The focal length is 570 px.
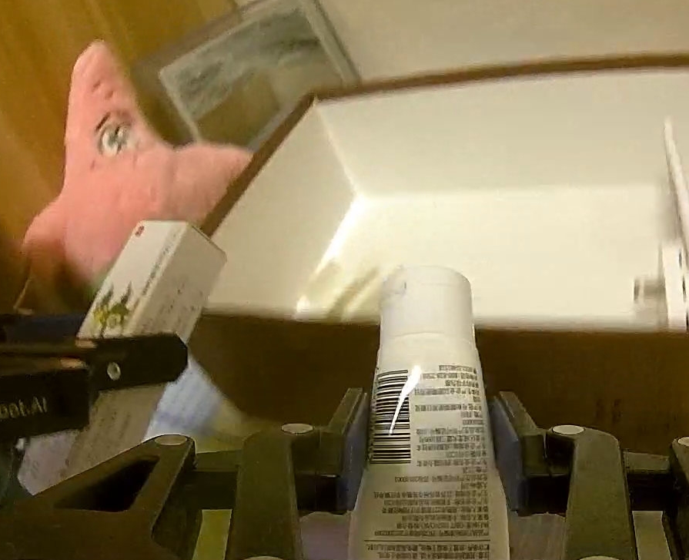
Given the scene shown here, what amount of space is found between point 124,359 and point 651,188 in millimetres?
394

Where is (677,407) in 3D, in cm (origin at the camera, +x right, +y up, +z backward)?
(14.4, -5.8, -21.7)

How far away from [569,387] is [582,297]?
0.143m

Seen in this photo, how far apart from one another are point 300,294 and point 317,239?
0.052m

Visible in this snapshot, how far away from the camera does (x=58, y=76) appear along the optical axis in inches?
18.62

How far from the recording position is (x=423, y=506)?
111 millimetres

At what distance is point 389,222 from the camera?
0.491m

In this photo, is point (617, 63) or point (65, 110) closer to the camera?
point (617, 63)

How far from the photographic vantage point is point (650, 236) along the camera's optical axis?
369 mm

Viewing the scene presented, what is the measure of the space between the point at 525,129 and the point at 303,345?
251 millimetres

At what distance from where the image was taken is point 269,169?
42.2 centimetres

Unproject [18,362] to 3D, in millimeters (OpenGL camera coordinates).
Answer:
(-90, -22, -138)

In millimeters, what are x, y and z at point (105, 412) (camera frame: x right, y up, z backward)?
(-85, -46, -185)

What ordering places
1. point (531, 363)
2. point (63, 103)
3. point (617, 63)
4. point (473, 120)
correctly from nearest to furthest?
point (531, 363)
point (617, 63)
point (473, 120)
point (63, 103)

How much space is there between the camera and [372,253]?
469 mm

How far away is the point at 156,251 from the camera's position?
0.222 m

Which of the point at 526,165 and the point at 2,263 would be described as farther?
the point at 526,165

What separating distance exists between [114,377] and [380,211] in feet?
1.177

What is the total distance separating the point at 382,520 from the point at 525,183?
388mm

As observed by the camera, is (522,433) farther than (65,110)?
No

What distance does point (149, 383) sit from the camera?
194 mm

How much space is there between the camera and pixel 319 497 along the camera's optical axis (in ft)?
0.311

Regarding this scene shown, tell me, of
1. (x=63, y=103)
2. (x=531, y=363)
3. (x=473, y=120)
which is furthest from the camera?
(x=63, y=103)
